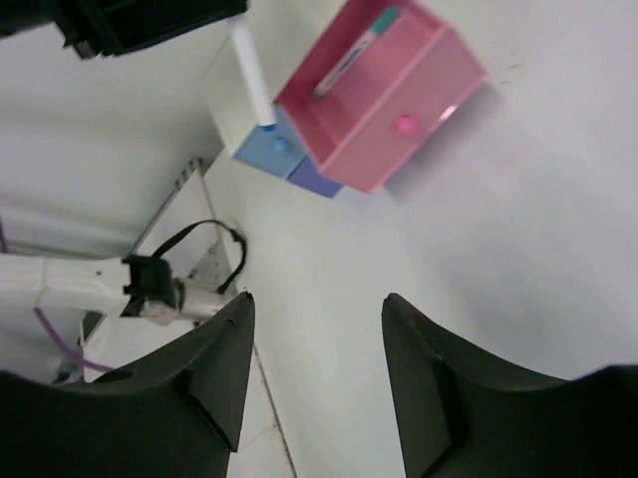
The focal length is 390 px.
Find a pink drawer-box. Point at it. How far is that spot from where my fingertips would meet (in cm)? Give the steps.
Where the fingertips would meet: pixel (318, 300), depth ~ 14.9 cm
Pink drawer-box: pixel (413, 77), depth ~ 29.8 cm
Ahead = object depth - fingertip depth = 29.8 - 14.9 = 14.9 cm
Right of the fingertips ~ 6.9 cm
Down from the fingertips ~ -14.9 cm
Distance = sqrt(ahead**2 + right**2 + down**2) = sqrt(14.9**2 + 6.9**2 + (-14.9)**2) = 22.2 cm
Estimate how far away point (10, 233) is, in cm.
83.1
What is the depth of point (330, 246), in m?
0.518
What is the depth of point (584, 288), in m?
0.318
